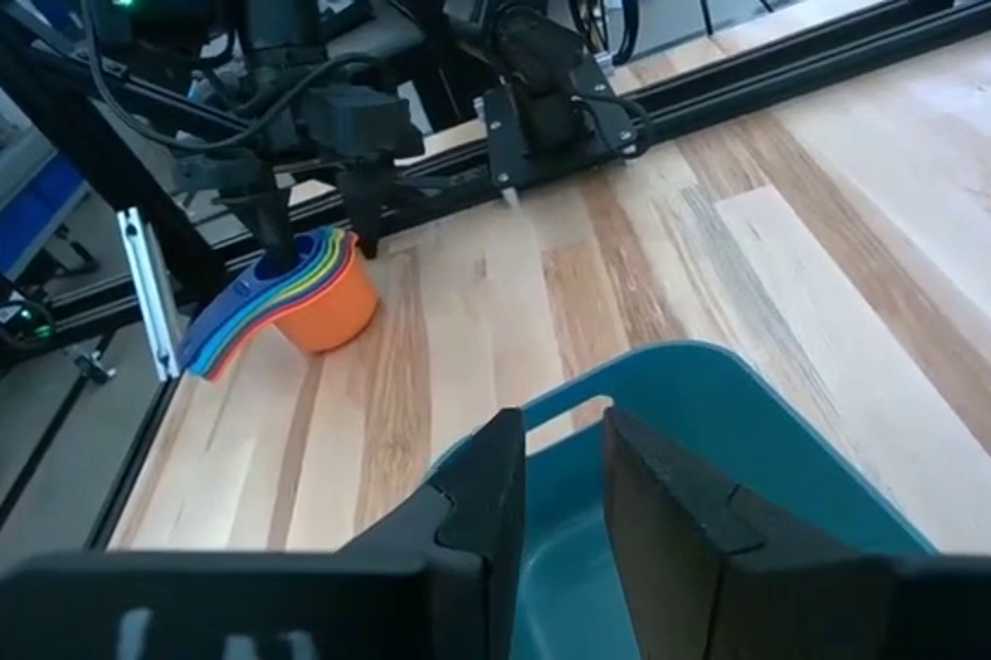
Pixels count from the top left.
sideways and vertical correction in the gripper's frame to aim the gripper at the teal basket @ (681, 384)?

Right: 6.4 centimeters, down: 5.5 centimeters

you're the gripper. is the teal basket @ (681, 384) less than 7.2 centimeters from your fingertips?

No

